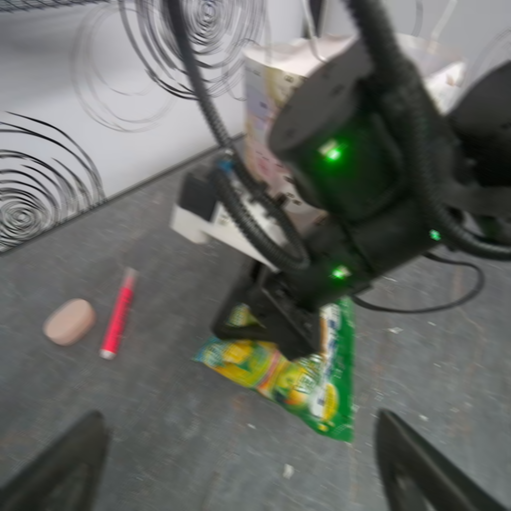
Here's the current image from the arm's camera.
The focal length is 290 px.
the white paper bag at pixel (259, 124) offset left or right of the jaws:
Right by 0.022m
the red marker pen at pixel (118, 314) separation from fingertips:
0.347m
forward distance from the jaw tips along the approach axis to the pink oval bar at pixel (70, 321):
0.239m
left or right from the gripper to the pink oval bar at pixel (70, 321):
Left
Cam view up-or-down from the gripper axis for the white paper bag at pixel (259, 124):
Up
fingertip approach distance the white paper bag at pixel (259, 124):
0.307m
